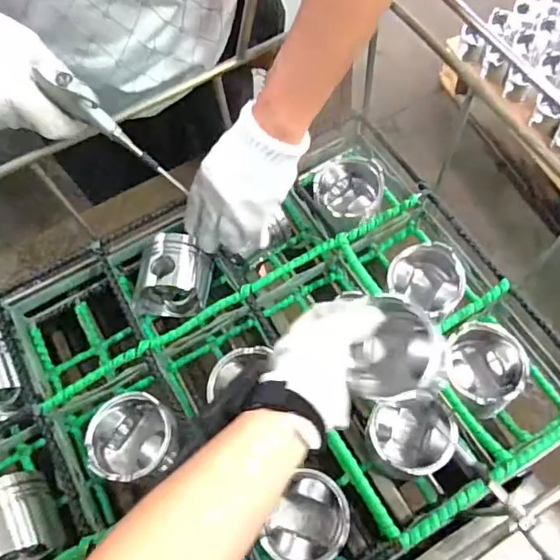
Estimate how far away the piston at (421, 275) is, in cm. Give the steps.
Endpoints: (393, 257), (462, 298)
Actual span ≈ 10.0 cm
Span in the image = √((462 − 393)² + (298 − 257)²) = 80 px
Focal length ≈ 520 px
Depth = focal length × actual span / span in the image = 520 × 10.0 / 80 = 65.0 cm
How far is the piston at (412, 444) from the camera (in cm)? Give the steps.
Endpoints: (365, 439), (459, 439)
Actual span ≈ 10.3 cm
Span in the image = 459 − 365 = 94 px
Depth = focal length × actual span / span in the image = 520 × 10.3 / 94 = 57.0 cm
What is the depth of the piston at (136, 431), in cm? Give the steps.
Endpoints: (84, 437), (175, 436)
Actual span ≈ 10.1 cm
Span in the image = √((175 − 84)² + (437 − 436)²) = 91 px
Depth = focal length × actual span / span in the image = 520 × 10.1 / 91 = 57.7 cm
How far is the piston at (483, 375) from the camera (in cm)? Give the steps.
Endpoints: (487, 322), (487, 419)
Actual span ≈ 11.3 cm
Span in the image = 419 − 322 = 97 px
Depth = focal length × actual span / span in the image = 520 × 11.3 / 97 = 60.6 cm
